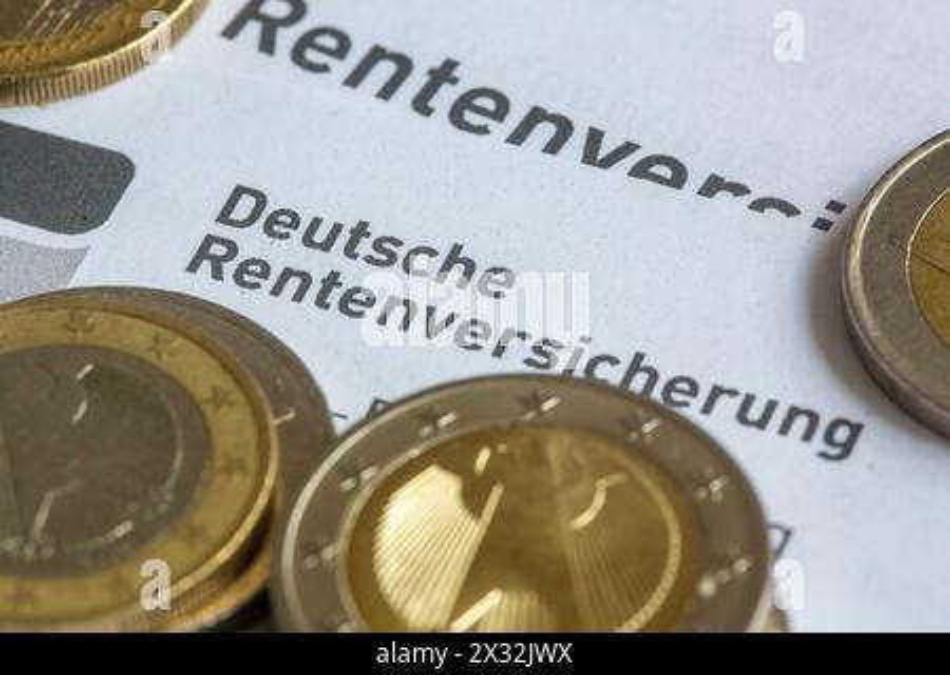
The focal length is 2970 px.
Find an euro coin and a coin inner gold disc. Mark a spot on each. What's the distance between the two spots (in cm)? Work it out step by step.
Euro coin: pixel (524, 519), depth ≈ 15.9 cm
Coin inner gold disc: pixel (522, 538), depth ≈ 15.8 cm
Offset in the image plane ≈ 0.1 cm
Depth offset = 15.9 - 15.8 = 0.1 cm
Distance = sqrt(offset in the image plane^2 + depth offset^2) = sqrt(0.1^2 + 0.1^2) = 0.1 cm
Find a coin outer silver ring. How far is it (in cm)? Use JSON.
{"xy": [495, 410], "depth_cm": 16.2}
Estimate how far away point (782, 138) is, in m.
0.18
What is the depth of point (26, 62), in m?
0.18
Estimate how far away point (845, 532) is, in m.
0.17
